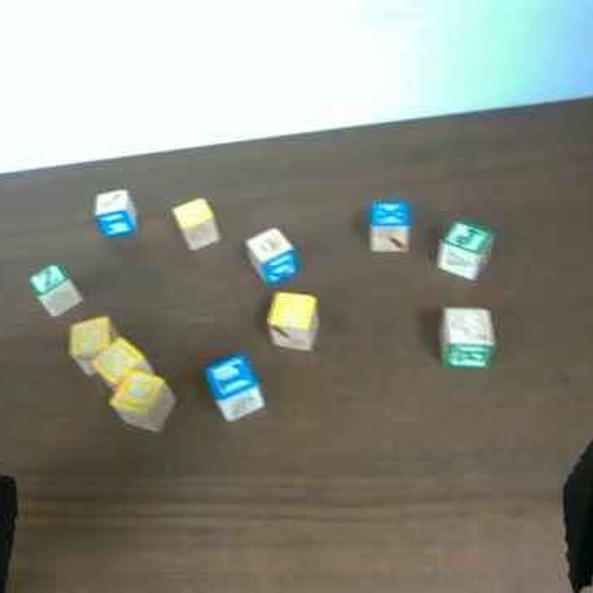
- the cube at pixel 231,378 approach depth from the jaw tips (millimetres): 250
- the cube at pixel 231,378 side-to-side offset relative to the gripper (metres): 0.023 left
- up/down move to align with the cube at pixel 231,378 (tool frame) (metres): 0.141 down
